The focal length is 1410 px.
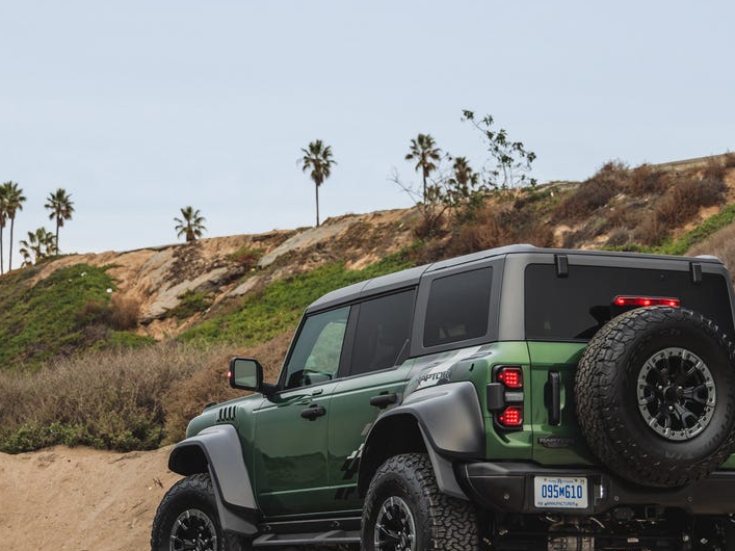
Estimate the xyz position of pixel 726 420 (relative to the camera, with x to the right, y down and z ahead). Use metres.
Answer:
(2.17, 0.88, 8.60)

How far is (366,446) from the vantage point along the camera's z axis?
9.56 meters

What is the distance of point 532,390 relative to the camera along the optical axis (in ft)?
28.6

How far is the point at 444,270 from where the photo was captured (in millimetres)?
9783

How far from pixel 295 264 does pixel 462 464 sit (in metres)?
46.4

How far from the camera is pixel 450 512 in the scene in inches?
345

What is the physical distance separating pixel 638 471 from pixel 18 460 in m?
17.5

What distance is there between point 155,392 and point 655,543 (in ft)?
57.8

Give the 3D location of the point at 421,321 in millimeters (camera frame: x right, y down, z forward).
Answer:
(374, 321, 9788)

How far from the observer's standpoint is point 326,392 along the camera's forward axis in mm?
10480

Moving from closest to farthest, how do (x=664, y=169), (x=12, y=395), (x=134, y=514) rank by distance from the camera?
(x=134, y=514) → (x=12, y=395) → (x=664, y=169)

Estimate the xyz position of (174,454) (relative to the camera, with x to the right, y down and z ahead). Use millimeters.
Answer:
(-1639, 1520, 11914)

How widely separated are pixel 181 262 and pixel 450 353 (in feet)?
168

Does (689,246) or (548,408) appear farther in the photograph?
(689,246)

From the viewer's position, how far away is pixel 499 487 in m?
8.53

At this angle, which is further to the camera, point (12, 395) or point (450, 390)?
point (12, 395)

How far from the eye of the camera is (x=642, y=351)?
8.41m

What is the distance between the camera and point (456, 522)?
8.75 meters

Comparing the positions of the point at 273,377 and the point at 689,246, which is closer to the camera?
the point at 273,377

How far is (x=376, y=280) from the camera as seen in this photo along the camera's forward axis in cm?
1069

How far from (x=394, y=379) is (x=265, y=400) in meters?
1.95

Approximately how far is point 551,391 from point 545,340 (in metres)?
0.37

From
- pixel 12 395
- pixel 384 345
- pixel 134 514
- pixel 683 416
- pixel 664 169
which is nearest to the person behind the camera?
pixel 683 416
